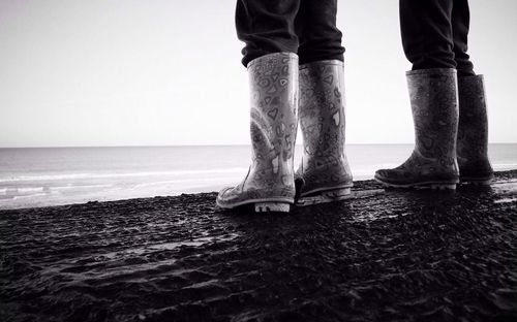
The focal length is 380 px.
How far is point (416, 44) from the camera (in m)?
1.068
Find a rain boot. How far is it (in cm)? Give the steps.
Location: (270, 135)
Edge pixels: (260, 210), (280, 53)
Apparent span = √((280 − 260)² + (210 − 53)²) = 158 px
Physical span ≈ 32.2 cm
Distance = focal length × physical span ÷ apparent span = 380 × 32.2 ÷ 158 = 77.4 cm
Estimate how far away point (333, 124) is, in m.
0.897
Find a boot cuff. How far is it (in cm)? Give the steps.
Location: (274, 57)
Edge pixels: (248, 63), (297, 55)
Apparent span = √((297 − 248)² + (63 − 55)²) = 50 px
Physical span ≈ 9.9 cm
Distance = focal length × physical span ÷ apparent span = 380 × 9.9 ÷ 50 = 75.2 cm
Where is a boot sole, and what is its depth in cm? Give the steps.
Location: (422, 185)
Edge pixels: (374, 179), (455, 186)
Apparent span = √((455 − 374)² + (186 − 179)²) = 81 px
Physical span ≈ 22.5 cm
Distance = focal length × physical span ÷ apparent span = 380 × 22.5 ÷ 81 = 105.6 cm
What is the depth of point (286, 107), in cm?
77.1
